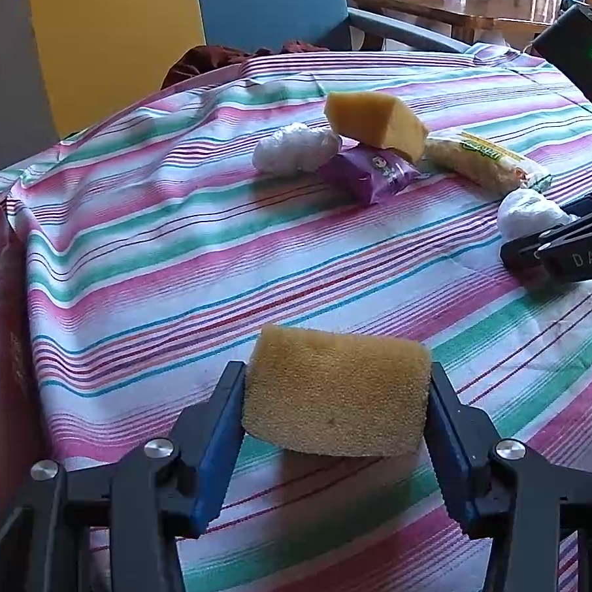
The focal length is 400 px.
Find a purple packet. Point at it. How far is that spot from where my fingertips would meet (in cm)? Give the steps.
Where the fingertips would meet: pixel (331, 369), depth ~ 13.1 cm
Purple packet: pixel (373, 174), depth ~ 25.2 cm
Forward = object depth - fingertip depth = 25.2 - 13.1 = 12.1 cm
Right of the fingertips ~ 2.7 cm
Down from the fingertips ~ -9.2 cm
Total distance = sqrt(forward**2 + right**2 + down**2) = sqrt(12.1**2 + 2.7**2 + (-9.2)**2) = 15.4 cm
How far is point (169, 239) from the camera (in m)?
0.24
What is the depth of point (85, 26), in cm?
62.3
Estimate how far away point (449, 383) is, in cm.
10.1
